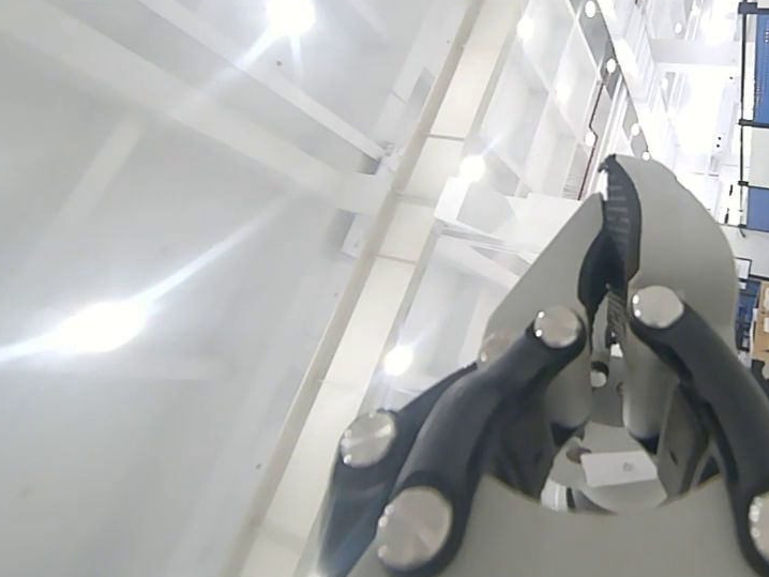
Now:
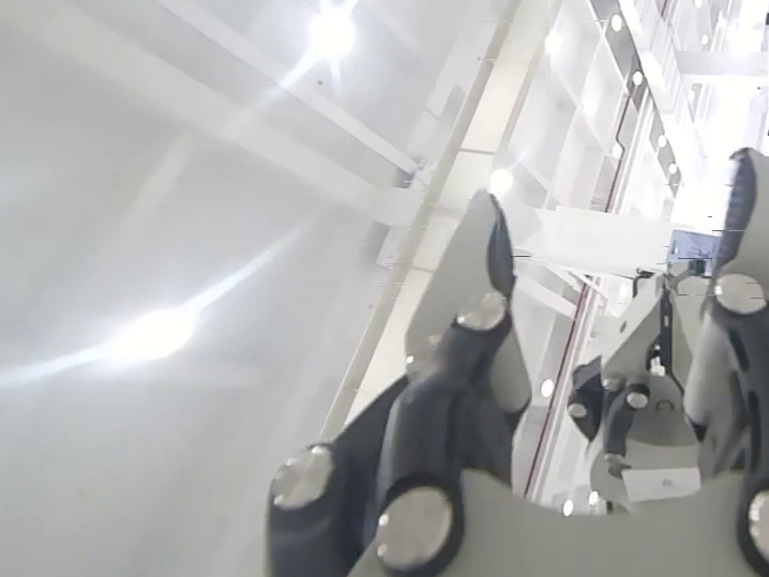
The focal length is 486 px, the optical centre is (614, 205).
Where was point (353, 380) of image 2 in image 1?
[318, 372]
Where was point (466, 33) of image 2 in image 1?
[435, 15]
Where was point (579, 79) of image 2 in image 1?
[552, 65]
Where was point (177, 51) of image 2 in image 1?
[120, 26]
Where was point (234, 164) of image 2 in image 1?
[186, 147]
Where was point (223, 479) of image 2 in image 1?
[179, 474]
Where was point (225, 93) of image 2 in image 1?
[175, 72]
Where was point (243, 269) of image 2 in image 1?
[198, 257]
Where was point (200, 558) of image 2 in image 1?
[156, 555]
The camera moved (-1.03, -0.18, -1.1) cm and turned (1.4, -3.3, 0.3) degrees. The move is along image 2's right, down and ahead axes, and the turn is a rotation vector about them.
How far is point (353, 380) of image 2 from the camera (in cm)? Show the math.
Same point in image 1: (318, 372)
Lens distortion: small
With the camera's turn undone = (318, 372) rotated by (-1.4, 3.3, -0.3) degrees = (354, 381)
Disparity in x = 354 - 353 = 1 px, too small to triangulate
Estimated depth ~ 617.9 cm
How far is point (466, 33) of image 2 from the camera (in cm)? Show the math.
Same point in image 1: (435, 15)
Lens distortion: small
With the camera's turn undone = (435, 15) rotated by (-1.4, 3.3, -0.3) degrees = (467, 33)
Disparity in x = 467 - 466 = 1 px, too small to triangulate
Estimated depth ~ 768.2 cm
